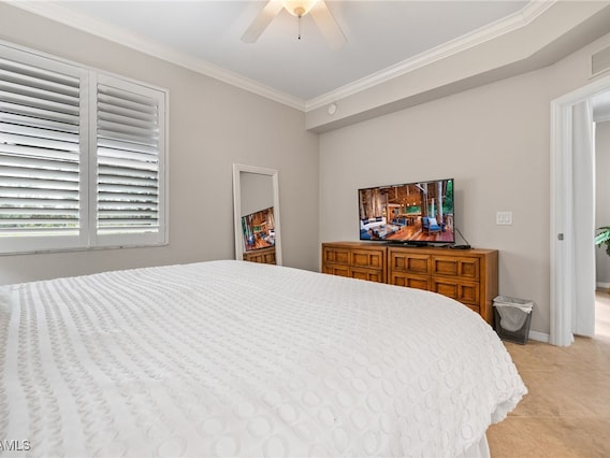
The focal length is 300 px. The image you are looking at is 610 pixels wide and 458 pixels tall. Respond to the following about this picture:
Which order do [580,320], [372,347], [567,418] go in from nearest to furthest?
[372,347]
[567,418]
[580,320]

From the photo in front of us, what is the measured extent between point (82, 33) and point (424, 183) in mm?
3343

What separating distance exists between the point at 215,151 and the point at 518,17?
293 centimetres

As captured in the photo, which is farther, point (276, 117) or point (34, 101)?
point (276, 117)

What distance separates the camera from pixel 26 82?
7.12ft

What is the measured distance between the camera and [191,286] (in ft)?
4.51

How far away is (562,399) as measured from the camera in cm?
184

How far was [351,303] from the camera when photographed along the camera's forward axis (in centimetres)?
109

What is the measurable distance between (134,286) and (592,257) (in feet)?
12.2

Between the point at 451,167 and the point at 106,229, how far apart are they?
3.37 metres

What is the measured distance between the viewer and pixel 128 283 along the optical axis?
1473 millimetres

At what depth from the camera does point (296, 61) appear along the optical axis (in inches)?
121

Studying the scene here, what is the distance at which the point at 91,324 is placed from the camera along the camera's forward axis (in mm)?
882

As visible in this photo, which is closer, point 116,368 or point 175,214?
point 116,368

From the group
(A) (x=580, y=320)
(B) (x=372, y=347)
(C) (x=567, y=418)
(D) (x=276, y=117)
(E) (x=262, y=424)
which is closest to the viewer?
(E) (x=262, y=424)

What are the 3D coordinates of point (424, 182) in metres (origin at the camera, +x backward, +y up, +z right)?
(-3.20, 0.49, 1.26)

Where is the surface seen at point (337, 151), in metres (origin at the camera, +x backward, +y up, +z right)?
(-4.23, 1.09, 0.46)

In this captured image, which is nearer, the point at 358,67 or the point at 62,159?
the point at 62,159

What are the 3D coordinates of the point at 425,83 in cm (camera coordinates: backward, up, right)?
(-306, 147, 122)

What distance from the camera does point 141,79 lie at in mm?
2748

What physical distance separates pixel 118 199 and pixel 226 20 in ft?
5.70

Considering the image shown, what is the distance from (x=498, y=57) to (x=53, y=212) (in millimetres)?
3841

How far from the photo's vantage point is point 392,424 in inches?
24.0
